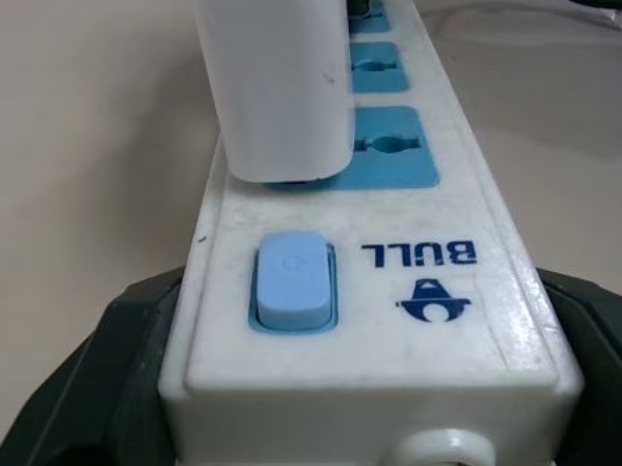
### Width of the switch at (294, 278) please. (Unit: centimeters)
1.1 cm

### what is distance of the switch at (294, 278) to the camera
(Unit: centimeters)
7.9 cm

